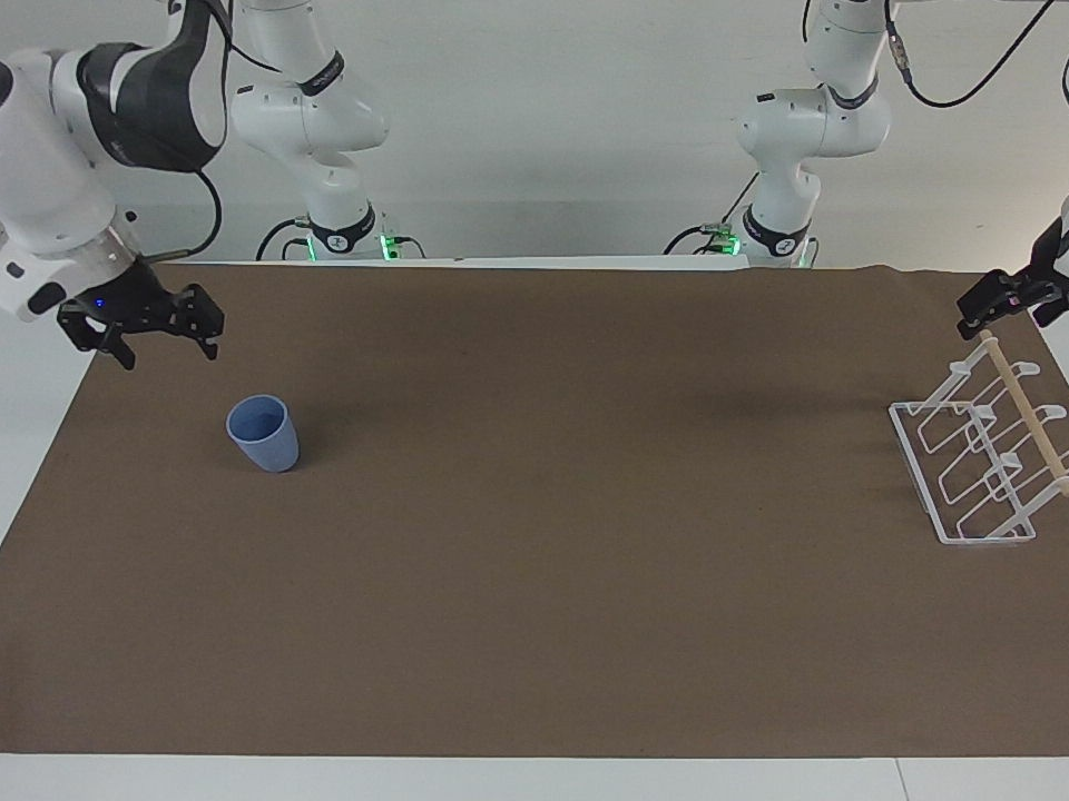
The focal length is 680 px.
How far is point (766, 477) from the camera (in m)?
1.00
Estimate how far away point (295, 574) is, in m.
0.90
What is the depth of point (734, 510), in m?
0.97
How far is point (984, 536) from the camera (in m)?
0.95
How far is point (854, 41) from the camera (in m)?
0.98
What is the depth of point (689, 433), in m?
1.04
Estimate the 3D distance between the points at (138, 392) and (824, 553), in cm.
104.6
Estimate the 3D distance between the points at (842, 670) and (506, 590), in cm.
42.8
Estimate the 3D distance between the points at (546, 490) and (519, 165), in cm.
110.7
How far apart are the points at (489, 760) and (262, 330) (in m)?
0.76
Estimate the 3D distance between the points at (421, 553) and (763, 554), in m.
0.46
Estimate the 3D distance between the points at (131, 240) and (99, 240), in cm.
3.8
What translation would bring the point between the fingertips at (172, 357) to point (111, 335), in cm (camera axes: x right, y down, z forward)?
-2.3, -1.9, -7.2
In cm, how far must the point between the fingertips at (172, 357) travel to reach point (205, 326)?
9.0
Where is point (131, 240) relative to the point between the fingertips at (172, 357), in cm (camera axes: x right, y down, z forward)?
4.8, -9.9, -15.4
